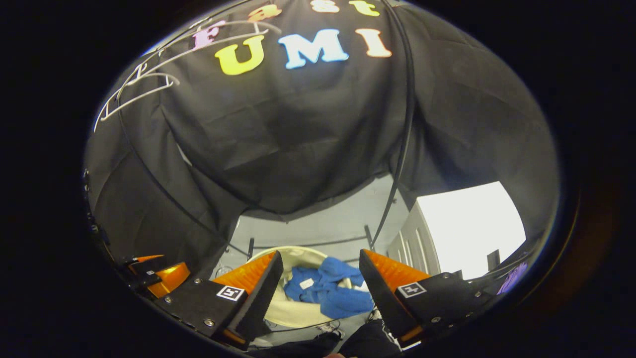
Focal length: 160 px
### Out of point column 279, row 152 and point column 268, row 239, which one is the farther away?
point column 268, row 239

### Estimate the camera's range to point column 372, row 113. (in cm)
82.5

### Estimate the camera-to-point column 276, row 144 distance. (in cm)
88.2

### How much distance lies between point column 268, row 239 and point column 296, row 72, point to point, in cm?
128.9

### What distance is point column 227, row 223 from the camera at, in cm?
115.8

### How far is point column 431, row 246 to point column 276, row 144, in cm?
91.5

